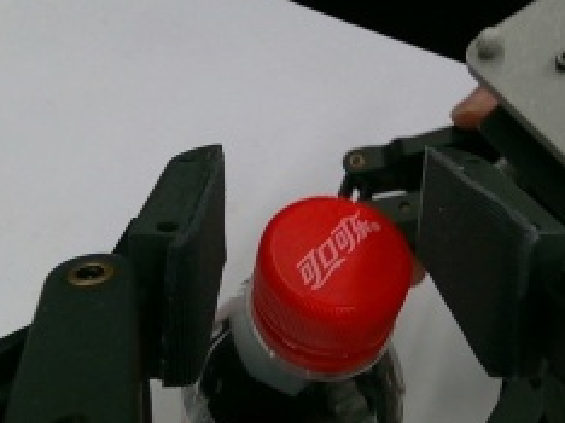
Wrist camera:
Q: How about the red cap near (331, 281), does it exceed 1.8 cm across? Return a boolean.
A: true
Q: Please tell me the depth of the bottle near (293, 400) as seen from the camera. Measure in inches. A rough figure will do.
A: 5 in
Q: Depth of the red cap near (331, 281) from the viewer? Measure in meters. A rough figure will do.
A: 0.11 m
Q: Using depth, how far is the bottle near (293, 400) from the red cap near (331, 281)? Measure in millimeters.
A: 39 mm
